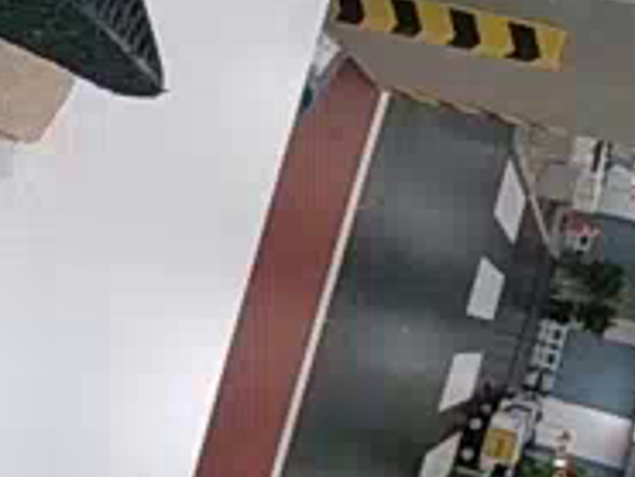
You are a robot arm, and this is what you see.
what depth is pixel [197, 190] at
Report lengths in m. Reply in plain English.
Answer:
From where the picture was taken, pixel [197, 190] is about 0.56 metres away.
what depth is pixel [389, 296] at
Report lengths in m. Reply in plain English.
Answer:
From where the picture was taken, pixel [389, 296] is about 4.10 metres away.
what depth is pixel [605, 475] at
Report lengths in m. Reply in plain English.
Answer:
From where the picture was taken, pixel [605, 475] is about 11.66 metres away.
what depth is pixel [458, 5] at
Report lengths in m. Reply in plain English.
Answer:
From where the picture was taken, pixel [458, 5] is about 2.28 metres away.
what depth is pixel [94, 351] at
Report lengths in m. Reply in plain English.
Answer:
From where the picture was taken, pixel [94, 351] is about 0.50 metres away.
what depth is pixel [585, 279] at
Report lengths in m. Reply in plain English.
Answer:
From where the picture was taken, pixel [585, 279] is about 12.62 metres away.
Give the depth of pixel [344, 399] relative to the camera. Report lengths in m. Reply in plain English.
Answer:
Pixel [344, 399] sits 3.84 metres from the camera.
how far is pixel [197, 190] from pixel [605, 475] in real life
Report lengths in m. Reply in plain English.
Answer:
distance from pixel [605, 475] to pixel [197, 190] is roughly 12.77 metres
